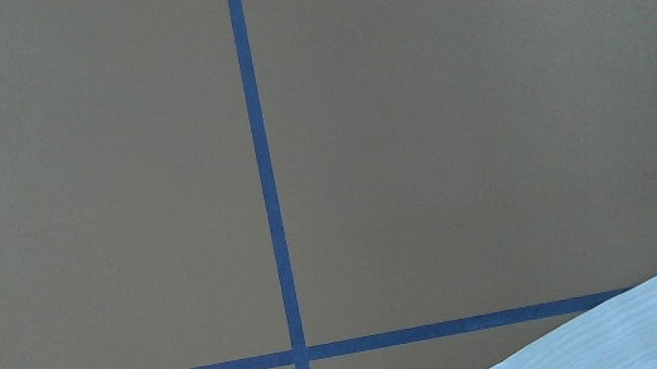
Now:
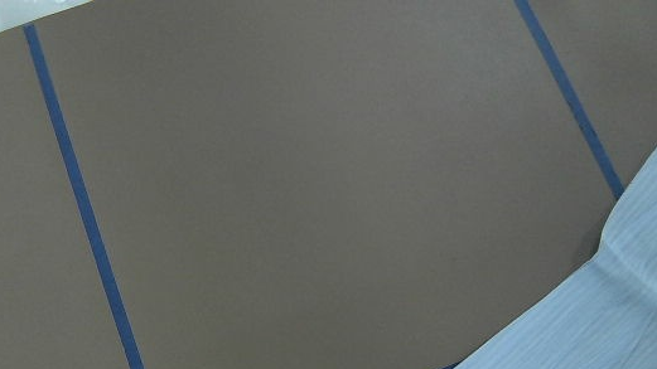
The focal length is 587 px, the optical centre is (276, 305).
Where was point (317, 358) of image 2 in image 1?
[474, 257]
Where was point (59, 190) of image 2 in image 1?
[219, 33]
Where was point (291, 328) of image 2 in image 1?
[451, 220]
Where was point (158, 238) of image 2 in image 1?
[319, 101]
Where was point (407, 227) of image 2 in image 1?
[600, 129]
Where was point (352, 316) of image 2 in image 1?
[520, 218]
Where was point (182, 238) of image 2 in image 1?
[345, 105]
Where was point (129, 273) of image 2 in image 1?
[282, 135]
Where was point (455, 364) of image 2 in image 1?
[627, 288]
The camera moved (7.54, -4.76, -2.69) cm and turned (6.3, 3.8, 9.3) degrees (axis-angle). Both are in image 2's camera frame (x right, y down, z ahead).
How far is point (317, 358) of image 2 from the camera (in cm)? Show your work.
Match in image 1: (474, 257)
Lens distortion: small
With the camera's turn undone = (474, 257) rotated by (-6.3, -3.8, -9.3) degrees = (426, 294)
Disparity in x = 426 - 317 = 109 px
Pixels from centre = 426 - 276 = 150 px
Depth = (focal length · move right - pixels from centre · move ahead) / disparity = (587 · 7.54 - 150 · (-2.69)) / 109 = (4425.98 - (-403.5)) / 109 = 4829.48 / 109 = 44.3 cm
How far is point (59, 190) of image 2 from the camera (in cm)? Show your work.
Match in image 1: (219, 33)
Lens distortion: small
With the camera's turn undone = (219, 33) rotated by (-6.3, -3.8, -9.3) degrees = (146, 120)
Disparity in x = 146 - 59 = 87 px
Pixels from centre = 146 - 276 = -130 px
Depth = (focal length · move right - pixels from centre · move ahead) / disparity = (587 · 7.54 - (-130) · (-2.69)) / 87 = (4425.98 - 349.7) / 87 = 4076.28 / 87 = 46.9 cm
